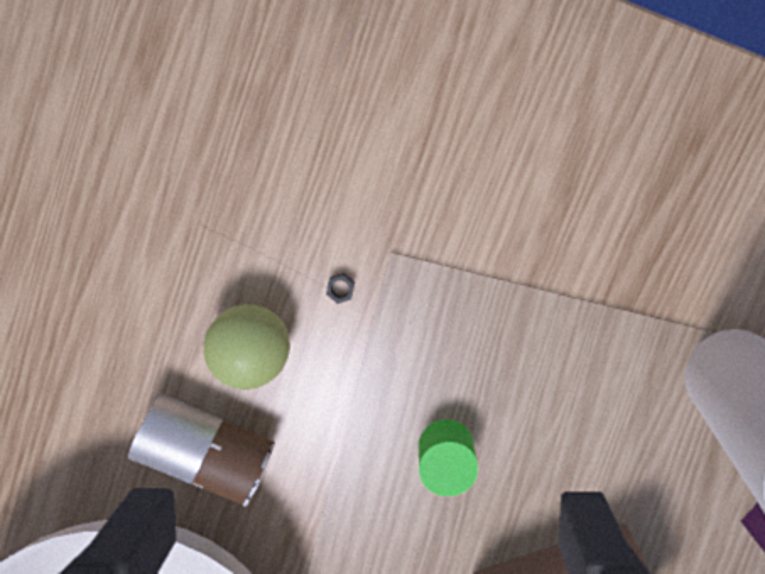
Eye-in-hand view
**In this image, is the cup less than 46 centimetres from the tips of the fingers?**
Yep.

**With 30 centimetres more along my pointing direction, would I still be short of the ball?**
Nope.

**how far do I still have to push forward to be even with the cylinder
Roughly is fine.**
I'd say 19 centimetres.

